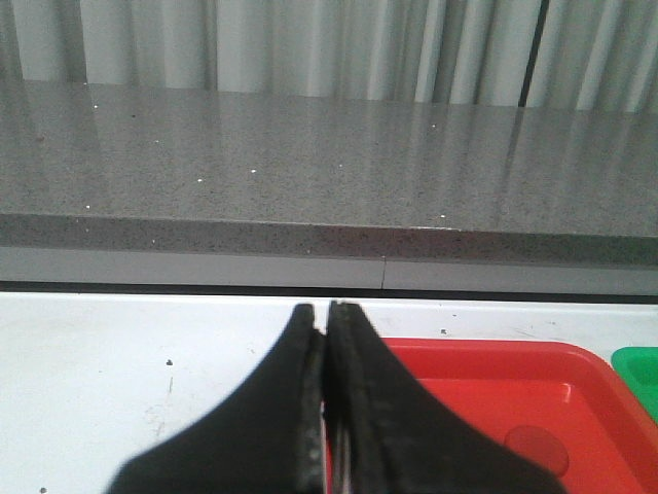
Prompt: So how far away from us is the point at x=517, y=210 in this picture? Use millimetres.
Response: 612 mm

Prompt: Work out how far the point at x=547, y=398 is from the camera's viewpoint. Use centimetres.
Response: 46.2 cm

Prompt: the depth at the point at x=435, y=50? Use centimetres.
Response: 110.7 cm

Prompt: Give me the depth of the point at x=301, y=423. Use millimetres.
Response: 71 mm

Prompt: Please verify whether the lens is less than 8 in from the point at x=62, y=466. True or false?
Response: False

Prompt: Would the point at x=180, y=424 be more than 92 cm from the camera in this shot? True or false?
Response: False

